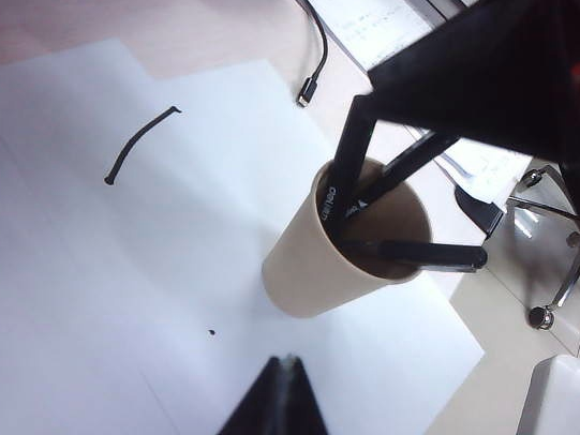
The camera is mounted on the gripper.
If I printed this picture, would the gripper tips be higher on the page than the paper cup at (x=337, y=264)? Nope.
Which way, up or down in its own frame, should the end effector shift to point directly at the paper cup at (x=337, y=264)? The gripper should go down.
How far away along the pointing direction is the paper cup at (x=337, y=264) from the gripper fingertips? 4.9 inches ahead.
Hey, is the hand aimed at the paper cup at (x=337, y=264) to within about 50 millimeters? Nope
